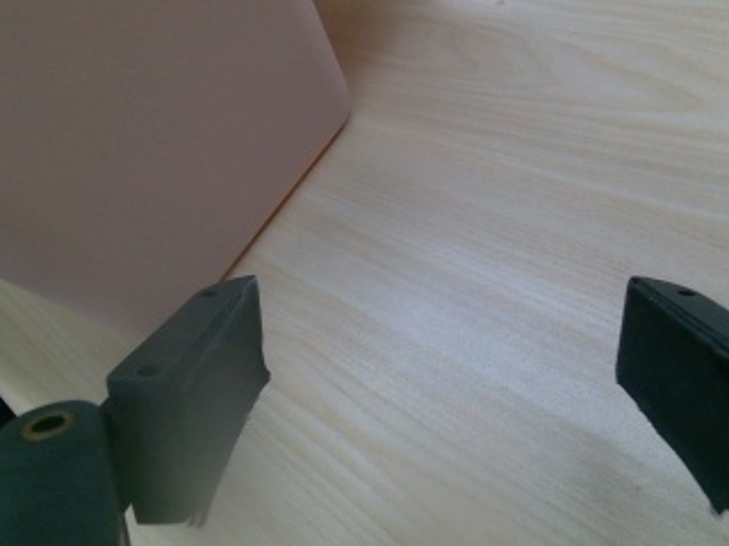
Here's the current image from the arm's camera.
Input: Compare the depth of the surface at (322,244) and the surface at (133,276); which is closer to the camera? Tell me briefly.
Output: Closer: the surface at (133,276)
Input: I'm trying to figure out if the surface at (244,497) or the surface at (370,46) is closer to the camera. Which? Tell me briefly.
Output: The surface at (244,497) is closer to the camera.
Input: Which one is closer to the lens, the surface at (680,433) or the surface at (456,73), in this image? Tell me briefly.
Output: The surface at (680,433) is nearer.
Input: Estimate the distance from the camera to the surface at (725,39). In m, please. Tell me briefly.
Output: Depth: 0.187 m.
